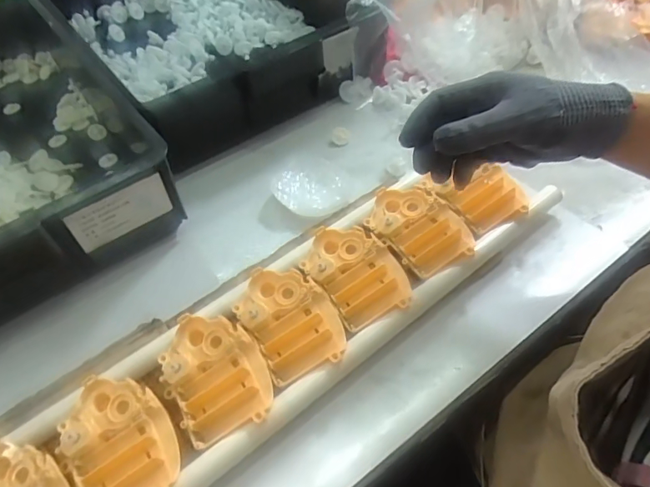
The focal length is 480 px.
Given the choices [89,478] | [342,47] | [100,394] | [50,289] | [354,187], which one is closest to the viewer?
[89,478]

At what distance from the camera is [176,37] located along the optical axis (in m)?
0.72

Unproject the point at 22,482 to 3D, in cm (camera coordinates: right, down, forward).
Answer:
(-20.6, 16.3, 32.6)

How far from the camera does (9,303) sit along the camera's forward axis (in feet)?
1.37

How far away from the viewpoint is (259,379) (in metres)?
0.36

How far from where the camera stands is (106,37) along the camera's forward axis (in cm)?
78.0

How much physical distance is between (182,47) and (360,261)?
1.579 ft

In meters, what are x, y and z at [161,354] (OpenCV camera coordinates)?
(-0.131, 0.089, 0.386)

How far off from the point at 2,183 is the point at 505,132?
0.55 metres

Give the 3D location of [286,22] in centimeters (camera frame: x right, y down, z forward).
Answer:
(-5.8, -33.4, 73.2)

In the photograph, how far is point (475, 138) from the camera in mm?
341

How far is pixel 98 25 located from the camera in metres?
0.77

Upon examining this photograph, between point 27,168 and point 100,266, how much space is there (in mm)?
222

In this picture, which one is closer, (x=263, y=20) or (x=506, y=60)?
(x=506, y=60)

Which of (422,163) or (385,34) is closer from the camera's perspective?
(422,163)

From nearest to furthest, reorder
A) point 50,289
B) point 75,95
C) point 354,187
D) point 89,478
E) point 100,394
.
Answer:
point 89,478, point 100,394, point 50,289, point 354,187, point 75,95

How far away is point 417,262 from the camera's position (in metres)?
0.42

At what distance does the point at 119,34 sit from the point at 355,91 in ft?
1.44

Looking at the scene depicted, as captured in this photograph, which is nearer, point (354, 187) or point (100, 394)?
point (100, 394)

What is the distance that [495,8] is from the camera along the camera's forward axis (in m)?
0.68

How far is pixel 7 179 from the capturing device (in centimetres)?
56.5

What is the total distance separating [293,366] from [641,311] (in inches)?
9.15

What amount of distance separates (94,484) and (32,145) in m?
0.62
